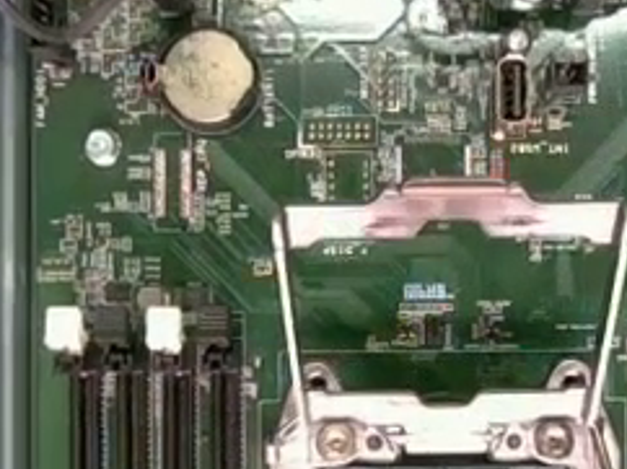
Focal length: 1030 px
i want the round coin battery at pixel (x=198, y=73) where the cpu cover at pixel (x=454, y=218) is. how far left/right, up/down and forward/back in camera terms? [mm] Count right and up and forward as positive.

[55, -31, 4]

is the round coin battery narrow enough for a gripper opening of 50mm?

yes

